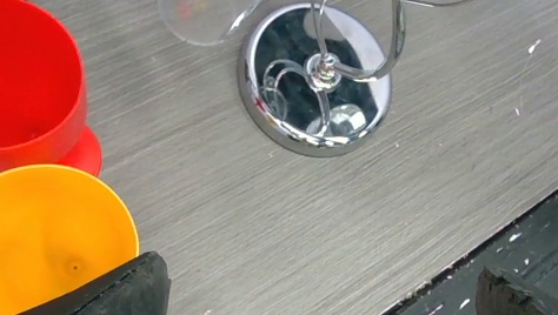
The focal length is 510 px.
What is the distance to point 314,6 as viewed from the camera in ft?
1.601

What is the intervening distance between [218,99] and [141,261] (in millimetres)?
336

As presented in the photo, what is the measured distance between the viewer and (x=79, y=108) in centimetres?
27.4

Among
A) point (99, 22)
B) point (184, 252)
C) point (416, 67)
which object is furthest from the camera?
point (416, 67)

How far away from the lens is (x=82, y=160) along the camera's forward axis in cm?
41.1

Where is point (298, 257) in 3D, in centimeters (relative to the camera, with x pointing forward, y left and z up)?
(44.2, -1.8, -8.9)

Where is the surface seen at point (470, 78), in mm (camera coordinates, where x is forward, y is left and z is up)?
(539, -206, 86)

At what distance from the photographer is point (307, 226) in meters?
0.451

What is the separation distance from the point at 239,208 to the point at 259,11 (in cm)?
19.0

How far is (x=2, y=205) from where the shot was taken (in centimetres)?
26.7

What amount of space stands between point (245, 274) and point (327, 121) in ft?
0.505

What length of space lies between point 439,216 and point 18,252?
0.357m

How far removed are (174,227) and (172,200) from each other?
23 mm

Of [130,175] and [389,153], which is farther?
[389,153]

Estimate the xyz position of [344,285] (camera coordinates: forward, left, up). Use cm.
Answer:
(44.5, -5.9, -11.5)

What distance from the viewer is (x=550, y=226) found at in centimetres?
51.5

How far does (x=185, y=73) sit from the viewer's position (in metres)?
0.462

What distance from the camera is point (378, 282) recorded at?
1.485 feet

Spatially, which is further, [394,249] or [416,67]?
[416,67]

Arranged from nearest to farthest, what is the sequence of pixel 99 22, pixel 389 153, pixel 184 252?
pixel 184 252, pixel 99 22, pixel 389 153

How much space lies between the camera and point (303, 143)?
458 millimetres

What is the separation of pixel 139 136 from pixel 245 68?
107 mm

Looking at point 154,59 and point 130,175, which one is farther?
point 154,59
